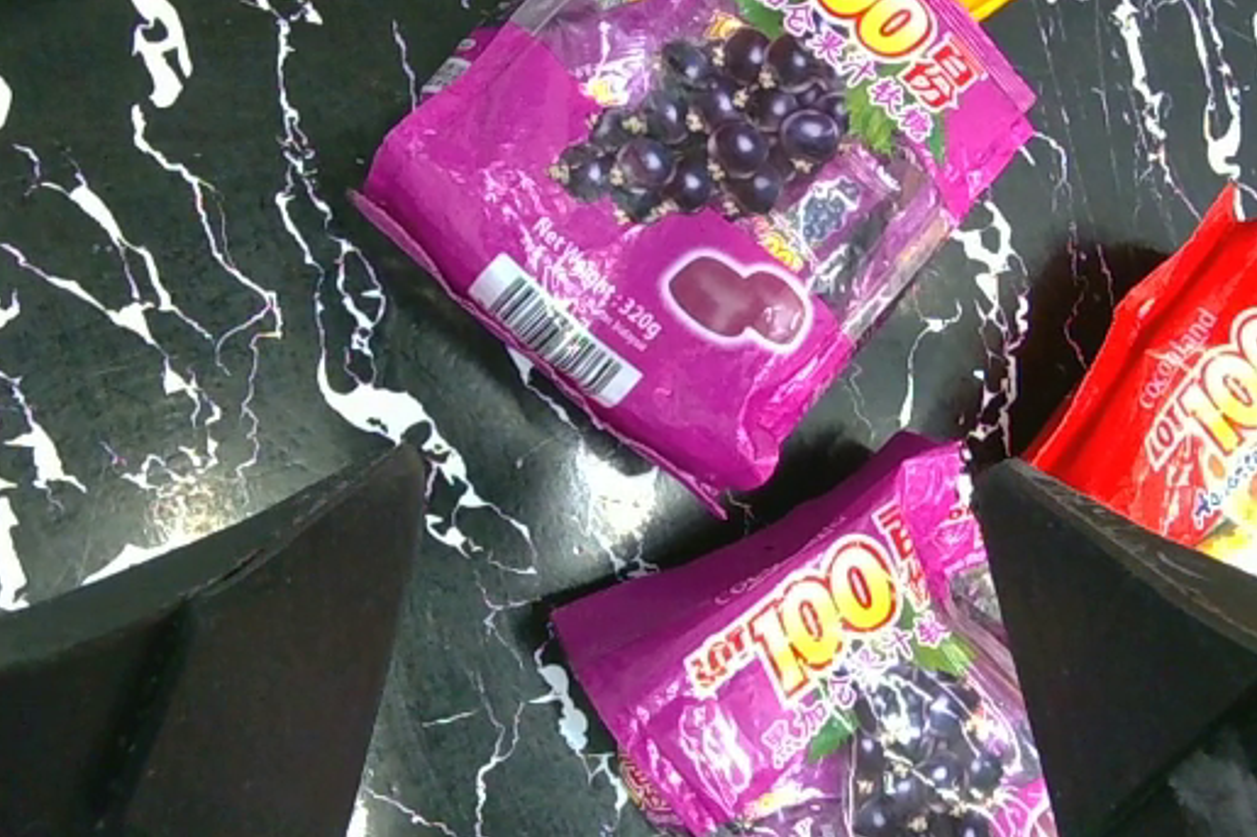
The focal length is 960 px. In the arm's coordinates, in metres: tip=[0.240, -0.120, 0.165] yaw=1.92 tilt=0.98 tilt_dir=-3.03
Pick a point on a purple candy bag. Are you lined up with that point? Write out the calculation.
Purple candy bag: at (679, 179)
Going straight down, the gripper lands at: (544, 445)
Error right in the picture ≈ 0.021 m
Error up in the picture ≈ 0.070 m
Picture right, in the arm's axes = (cos(yaw), sin(yaw)) = (cos(1.92), sin(1.92)) = (-0.342, 0.940)
Picture up, in the arm's axes = (-sin(yaw), cos(yaw)) = (-0.940, -0.342)
Move = error right × picture right + error up × picture up = 0.021 × (-0.342, 0.940) + 0.070 × (-0.940, -0.342) = (-0.073, -0.004) m
Target = tip + move = (0.240, -0.120) + (-0.073, -0.004) = (0.167, -0.124) m
Length of the move = √((-0.073)² + (-0.004)²) = 0.073 m
Lined up (within 0.02 m)? 0.073 ≥ 0.02, so no
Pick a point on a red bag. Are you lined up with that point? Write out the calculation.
Red bag: at (1243, 418)
Going straight down, the gripper lands at: (544, 445)
Error right in the picture ≈ 0.227 m
Error up in the picture ≈ 0.011 m
Picture right, in the arm's axes = (cos(yaw), sin(yaw)) = (cos(1.92), sin(1.92)) = (-0.342, 0.940)
Picture up, in the arm's axes = (-sin(yaw), cos(yaw)) = (-0.940, -0.342)
Move = error right × picture right + error up × picture up = 0.227 × (-0.342, 0.940) + 0.011 × (-0.940, -0.342) = (-0.088, 0.210) m
Target = tip + move = (0.240, -0.120) + (-0.088, 0.210) = (0.152, 0.090) m
Length of the move = √((-0.088)² + 0.210²) = 0.228 m
Lined up (within 0.02 m)? 0.228 ≥ 0.02, so no
